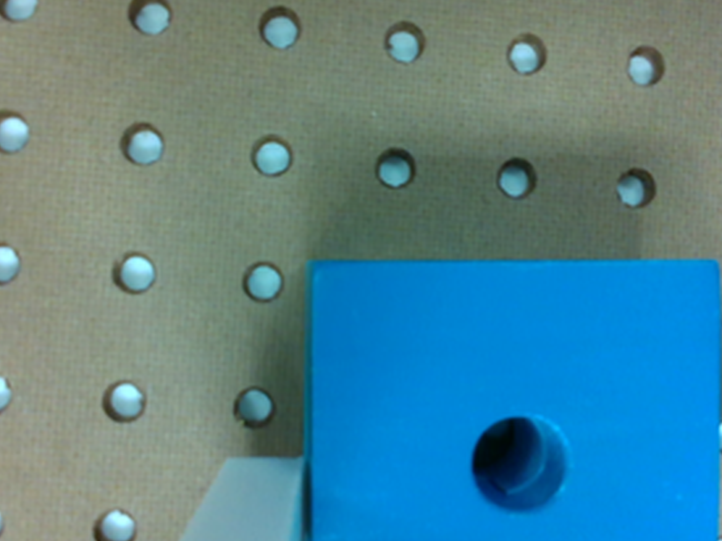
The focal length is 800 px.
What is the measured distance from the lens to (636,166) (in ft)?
0.559

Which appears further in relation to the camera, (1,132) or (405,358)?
(1,132)

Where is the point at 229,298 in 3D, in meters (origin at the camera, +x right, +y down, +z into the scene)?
(-0.026, 0.006, 0.161)

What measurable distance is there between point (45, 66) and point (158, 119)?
2.3cm

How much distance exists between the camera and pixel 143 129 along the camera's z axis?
6.30 inches

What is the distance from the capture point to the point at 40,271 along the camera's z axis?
15.6 centimetres

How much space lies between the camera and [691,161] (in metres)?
0.172

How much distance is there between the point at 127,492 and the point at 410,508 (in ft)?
0.209

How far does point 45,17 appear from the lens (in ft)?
0.511

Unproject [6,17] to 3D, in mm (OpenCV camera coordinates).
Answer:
(-69, -49, 157)

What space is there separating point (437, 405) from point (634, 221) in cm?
7.0

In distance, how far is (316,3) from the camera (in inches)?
6.37

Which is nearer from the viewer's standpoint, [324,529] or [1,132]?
[324,529]

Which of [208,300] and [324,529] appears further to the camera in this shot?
[208,300]

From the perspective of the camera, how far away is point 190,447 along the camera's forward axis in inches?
6.30

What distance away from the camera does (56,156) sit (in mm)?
156

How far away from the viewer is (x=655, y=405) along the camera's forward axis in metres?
0.129

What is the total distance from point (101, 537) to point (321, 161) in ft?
0.283

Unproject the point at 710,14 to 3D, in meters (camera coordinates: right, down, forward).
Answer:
(0.073, -0.054, 0.172)

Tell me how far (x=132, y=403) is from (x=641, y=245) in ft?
0.359
